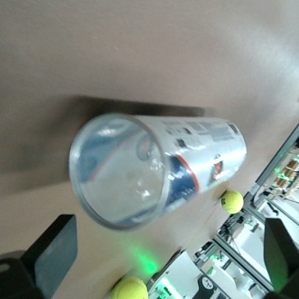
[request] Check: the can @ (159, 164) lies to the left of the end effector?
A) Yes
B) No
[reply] A
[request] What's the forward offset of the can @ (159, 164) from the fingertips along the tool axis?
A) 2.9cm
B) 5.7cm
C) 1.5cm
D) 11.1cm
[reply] B
